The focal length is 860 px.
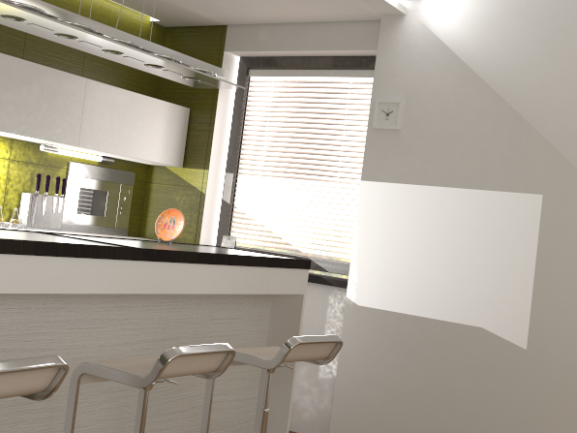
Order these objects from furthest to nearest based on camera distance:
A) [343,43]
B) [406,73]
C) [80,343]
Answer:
[343,43] > [406,73] > [80,343]

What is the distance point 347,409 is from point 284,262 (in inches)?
46.6

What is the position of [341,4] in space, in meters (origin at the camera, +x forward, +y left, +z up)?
(5.17, -0.31, 1.27)

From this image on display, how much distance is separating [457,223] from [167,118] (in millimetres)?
2178

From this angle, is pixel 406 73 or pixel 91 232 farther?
pixel 91 232

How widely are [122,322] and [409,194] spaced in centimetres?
204

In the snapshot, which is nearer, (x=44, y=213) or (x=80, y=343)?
(x=80, y=343)

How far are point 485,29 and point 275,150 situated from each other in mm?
1705

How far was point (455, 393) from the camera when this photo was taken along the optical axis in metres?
4.92

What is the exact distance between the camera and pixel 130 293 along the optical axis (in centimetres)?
389

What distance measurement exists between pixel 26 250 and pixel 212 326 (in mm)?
1580

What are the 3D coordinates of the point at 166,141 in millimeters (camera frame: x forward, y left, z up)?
(5975, 859, 523)

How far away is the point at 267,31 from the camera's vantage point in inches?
232

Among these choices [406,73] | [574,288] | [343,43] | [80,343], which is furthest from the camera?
[343,43]

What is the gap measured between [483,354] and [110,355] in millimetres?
2145

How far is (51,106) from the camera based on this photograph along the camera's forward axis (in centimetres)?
504

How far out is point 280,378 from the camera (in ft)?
16.0

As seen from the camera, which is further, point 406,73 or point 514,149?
point 406,73

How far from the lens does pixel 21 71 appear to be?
482cm

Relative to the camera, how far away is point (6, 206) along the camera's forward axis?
5237 mm

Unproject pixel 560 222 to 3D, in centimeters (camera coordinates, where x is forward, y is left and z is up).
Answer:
(470, -145, -3)

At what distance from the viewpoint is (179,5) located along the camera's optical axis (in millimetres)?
5633

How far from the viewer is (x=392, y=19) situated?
5294mm
